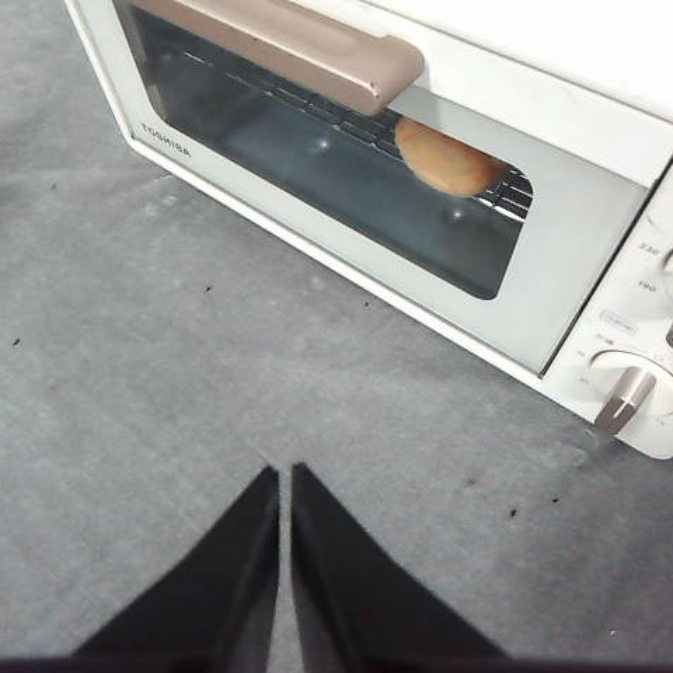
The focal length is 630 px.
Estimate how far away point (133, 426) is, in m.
0.358
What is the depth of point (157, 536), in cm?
32.8
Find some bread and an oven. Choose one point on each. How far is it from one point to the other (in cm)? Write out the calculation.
Bread: pixel (456, 168), depth ≈ 27.7 cm
Oven: pixel (278, 104), depth ≈ 43.4 cm
Difference across the image ≈ 11.6 cm
Depth difference = 43.4 − 27.7 = 15.7 cm
Total distance = √(difference across the image² + depth difference²) = √(11.6² + 15.7²) = 19.5 cm
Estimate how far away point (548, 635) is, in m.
0.289
